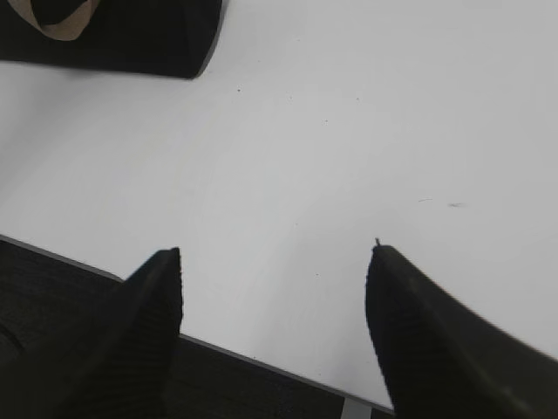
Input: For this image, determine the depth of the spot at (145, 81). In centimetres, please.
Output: That's 38.8 centimetres.
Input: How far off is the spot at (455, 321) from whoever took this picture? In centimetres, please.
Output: Depth: 8.2 centimetres.
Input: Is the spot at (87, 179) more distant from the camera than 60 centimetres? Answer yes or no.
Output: No
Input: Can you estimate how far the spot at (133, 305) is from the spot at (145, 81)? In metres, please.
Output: It comes to 0.338 metres.
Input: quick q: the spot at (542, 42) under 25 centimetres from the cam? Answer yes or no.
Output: No
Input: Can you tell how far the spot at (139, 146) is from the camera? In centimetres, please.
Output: It's roughly 34.9 centimetres from the lens.
